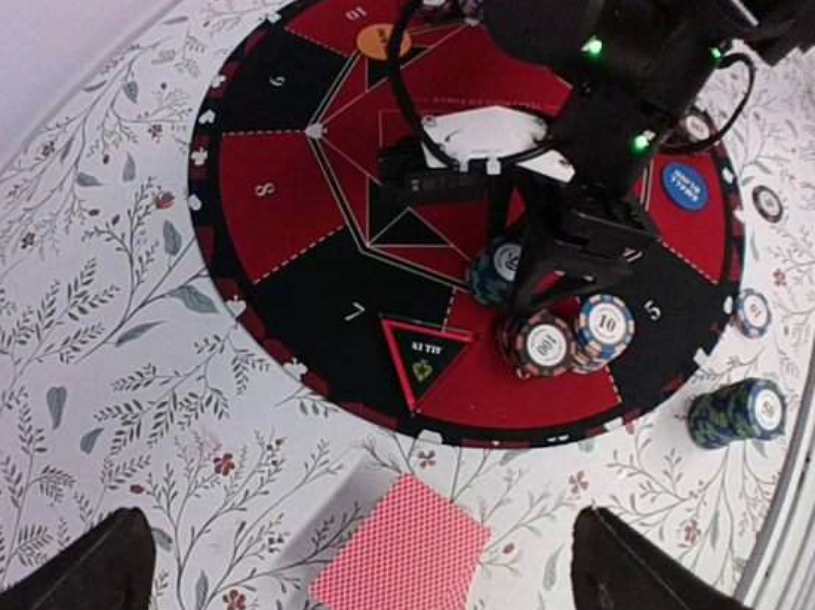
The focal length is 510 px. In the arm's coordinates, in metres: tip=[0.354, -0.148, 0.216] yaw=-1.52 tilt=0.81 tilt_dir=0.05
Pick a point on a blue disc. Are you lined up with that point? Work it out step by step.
Blue disc: pixel (682, 179)
Spot straight below the gripper: (360, 494)
Error right in the picture ≈ 0.276 m
Error up in the picture ≈ 0.233 m
Picture right, in the arm's axes = (cos(yaw), sin(yaw)) = (cos(-1.52), sin(-1.52)) = (0.051, -0.999)
Picture up, in the arm's axes = (-sin(yaw), cos(yaw)) = (0.999, 0.051)
Move = error right × picture right + error up × picture up = 0.276 × (0.051, -0.999) + 0.233 × (0.999, 0.051) = (0.247, -0.264) m
Goal = tip + move = (0.354, -0.148) + (0.247, -0.264) = (0.601, -0.412) m
Distance to move = √(0.247² + (-0.264)²) = 0.362 m
Lined up (within 0.02 m)? 0.362 ≥ 0.02, so no
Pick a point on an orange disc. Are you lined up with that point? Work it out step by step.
Orange disc: pixel (375, 36)
Spot straight below the gripper: (360, 494)
Error right in the picture ≈ 0.013 m
Error up in the picture ≈ 0.378 m
Picture right, in the arm's axes = (cos(yaw), sin(yaw)) = (cos(-1.52), sin(-1.52)) = (0.051, -0.999)
Picture up, in the arm's axes = (-sin(yaw), cos(yaw)) = (0.999, 0.051)
Move = error right × picture right + error up × picture up = 0.013 × (0.051, -0.999) + 0.378 × (0.999, 0.051) = (0.378, 0.006) m
Goal = tip + move = (0.354, -0.148) + (0.378, 0.006) = (0.732, -0.142) m
Distance to move = √(0.378² + 0.006²) = 0.378 m
Lined up (within 0.02 m)? 0.378 ≥ 0.02, so no
